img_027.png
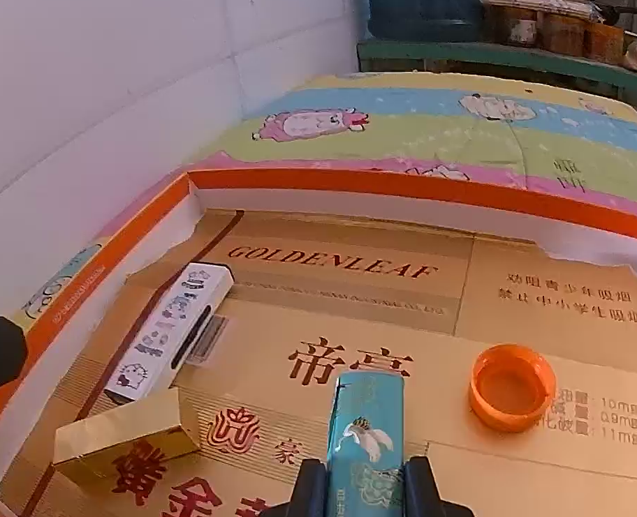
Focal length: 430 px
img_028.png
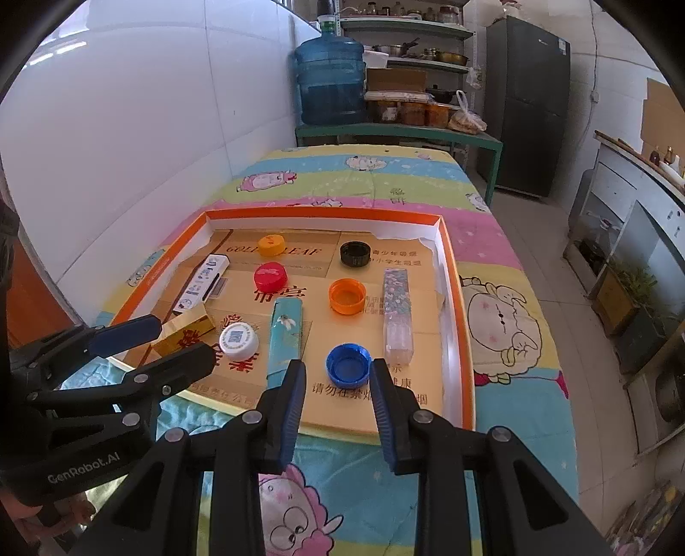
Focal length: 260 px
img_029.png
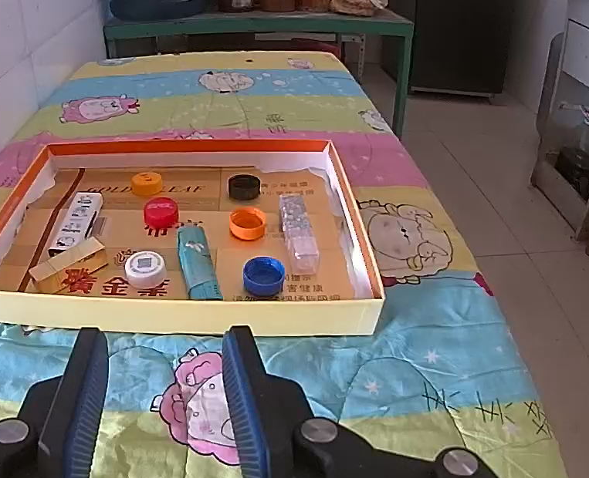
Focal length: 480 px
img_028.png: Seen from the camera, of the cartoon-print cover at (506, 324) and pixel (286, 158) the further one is pixel (286, 158).
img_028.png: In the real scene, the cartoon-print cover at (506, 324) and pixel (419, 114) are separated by 971 mm, point to point.
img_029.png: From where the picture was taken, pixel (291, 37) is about 1840 mm away.
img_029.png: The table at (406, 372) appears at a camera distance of 297 mm.
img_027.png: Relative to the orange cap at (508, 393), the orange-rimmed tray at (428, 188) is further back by 89 mm.
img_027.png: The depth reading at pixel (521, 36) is 797 mm.
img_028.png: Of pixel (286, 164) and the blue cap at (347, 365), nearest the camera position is the blue cap at (347, 365).
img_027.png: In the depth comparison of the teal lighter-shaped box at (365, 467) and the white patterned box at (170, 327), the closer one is the teal lighter-shaped box.
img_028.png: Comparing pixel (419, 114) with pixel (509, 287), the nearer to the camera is pixel (509, 287).
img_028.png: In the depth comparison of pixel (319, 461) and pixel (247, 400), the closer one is pixel (319, 461).
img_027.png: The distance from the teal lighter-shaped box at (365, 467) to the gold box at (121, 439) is 89 mm.
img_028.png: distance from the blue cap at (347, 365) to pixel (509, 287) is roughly 183 mm
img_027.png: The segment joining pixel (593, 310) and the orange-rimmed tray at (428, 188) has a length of 106 mm.
